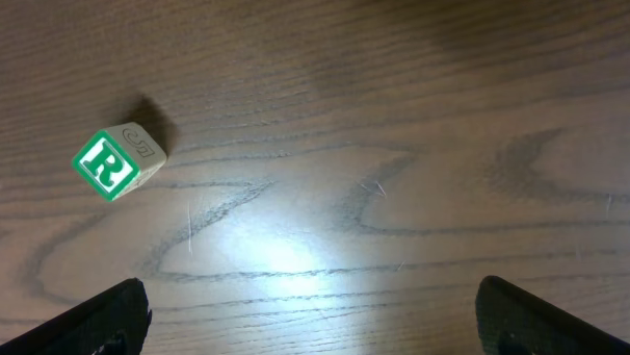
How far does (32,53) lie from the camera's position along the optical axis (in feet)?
0.63

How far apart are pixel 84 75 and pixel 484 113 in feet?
0.75

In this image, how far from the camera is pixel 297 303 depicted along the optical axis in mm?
224

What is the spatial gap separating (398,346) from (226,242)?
0.444 feet

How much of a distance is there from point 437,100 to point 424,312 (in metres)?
0.13

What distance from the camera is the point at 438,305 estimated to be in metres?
0.22

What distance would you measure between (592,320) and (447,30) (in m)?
0.20

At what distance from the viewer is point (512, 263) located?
8.10 inches

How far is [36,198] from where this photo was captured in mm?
217

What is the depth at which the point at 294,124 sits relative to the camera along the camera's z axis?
0.19 m

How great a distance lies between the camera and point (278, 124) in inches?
7.59

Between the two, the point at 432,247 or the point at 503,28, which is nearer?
the point at 503,28

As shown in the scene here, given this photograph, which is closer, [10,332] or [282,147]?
[282,147]

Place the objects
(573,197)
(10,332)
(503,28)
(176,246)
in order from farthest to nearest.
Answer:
(10,332)
(176,246)
(573,197)
(503,28)

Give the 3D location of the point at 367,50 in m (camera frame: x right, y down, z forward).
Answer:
(0.028, -0.067, 0.179)

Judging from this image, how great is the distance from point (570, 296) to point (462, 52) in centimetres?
16.3

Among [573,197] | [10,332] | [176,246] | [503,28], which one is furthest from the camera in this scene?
[10,332]

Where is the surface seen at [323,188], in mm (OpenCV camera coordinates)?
(5, 7, 201)

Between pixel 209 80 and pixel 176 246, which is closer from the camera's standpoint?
pixel 209 80

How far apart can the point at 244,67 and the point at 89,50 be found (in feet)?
0.30

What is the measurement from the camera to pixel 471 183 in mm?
194

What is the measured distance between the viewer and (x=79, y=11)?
18.3 cm

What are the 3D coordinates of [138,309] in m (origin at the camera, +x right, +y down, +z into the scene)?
(-0.048, 0.036, 0.090)
